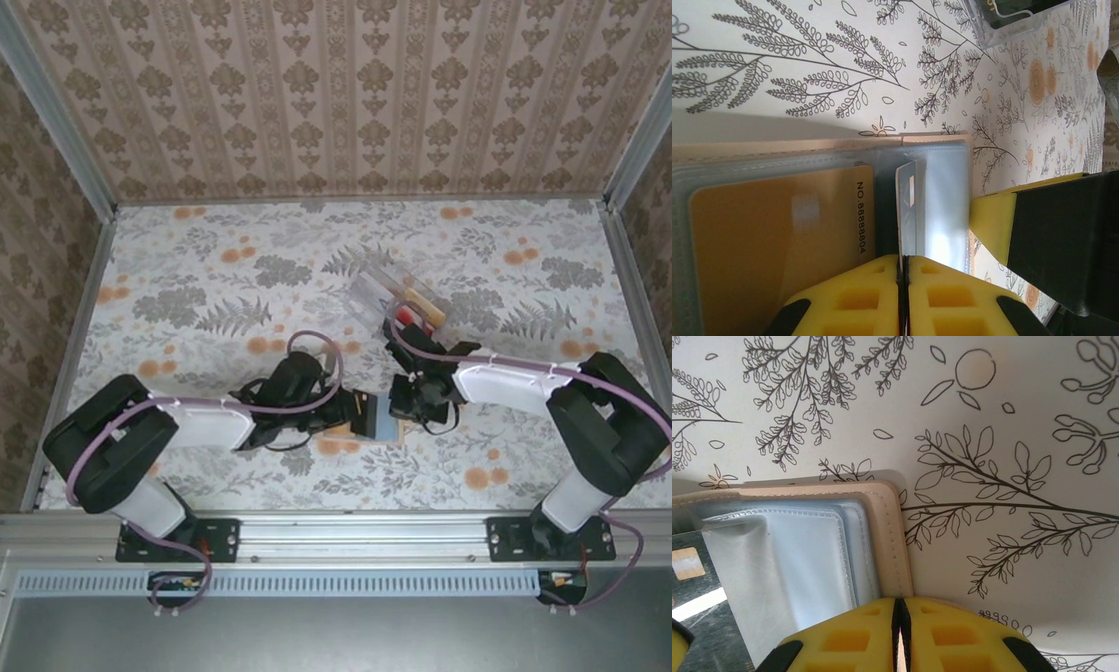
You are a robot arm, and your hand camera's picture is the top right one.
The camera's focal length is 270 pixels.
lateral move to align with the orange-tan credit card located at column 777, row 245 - left: 3.7 cm
